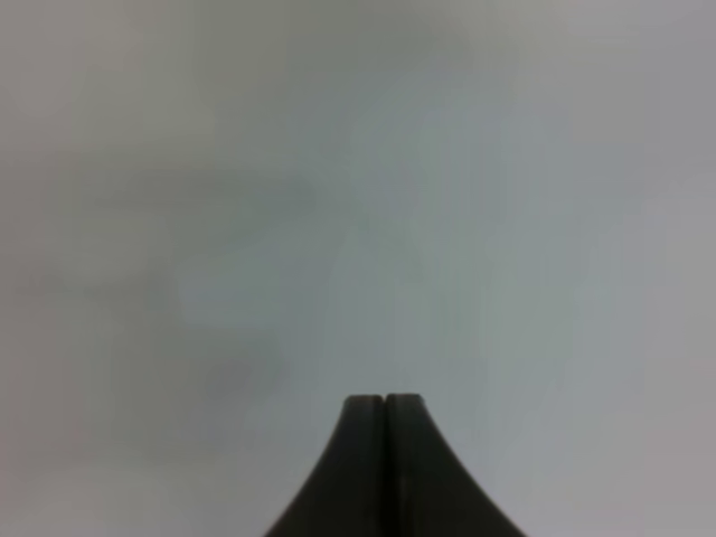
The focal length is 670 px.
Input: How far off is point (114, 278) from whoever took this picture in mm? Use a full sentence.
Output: Point (114, 278) has a depth from the camera of 307 mm.
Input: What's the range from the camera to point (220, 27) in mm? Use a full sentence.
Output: Looking through the camera, point (220, 27) is about 345 mm away.
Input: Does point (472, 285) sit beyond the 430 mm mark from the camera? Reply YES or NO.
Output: NO
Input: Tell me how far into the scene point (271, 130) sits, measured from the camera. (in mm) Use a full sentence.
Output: Point (271, 130) is at a depth of 335 mm.
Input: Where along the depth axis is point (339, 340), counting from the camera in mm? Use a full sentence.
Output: From the look of it, point (339, 340) is 312 mm from the camera.
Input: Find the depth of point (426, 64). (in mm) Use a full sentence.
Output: The camera's distance to point (426, 64) comes out to 356 mm.
